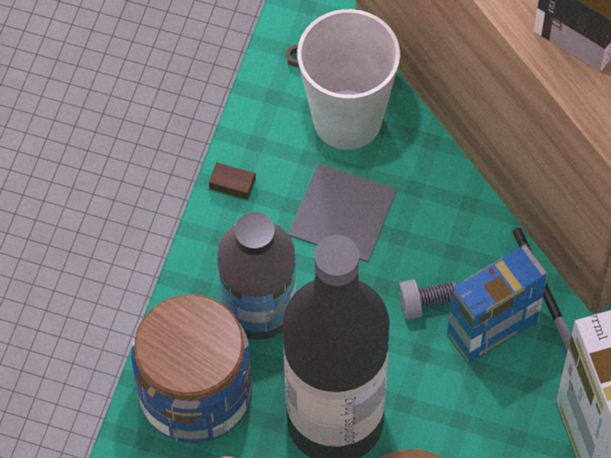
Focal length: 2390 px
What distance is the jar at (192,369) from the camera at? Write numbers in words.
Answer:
one hundred seventy-eight centimetres
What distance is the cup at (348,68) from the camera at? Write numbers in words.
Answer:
one hundred ninety-six centimetres
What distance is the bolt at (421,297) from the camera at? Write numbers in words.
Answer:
one hundred eighty-nine centimetres
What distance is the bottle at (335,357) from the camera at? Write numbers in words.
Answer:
one hundred sixty-seven centimetres
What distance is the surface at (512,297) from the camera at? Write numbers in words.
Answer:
one hundred eighty-one centimetres
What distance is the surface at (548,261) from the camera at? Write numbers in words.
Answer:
one hundred ninety-two centimetres
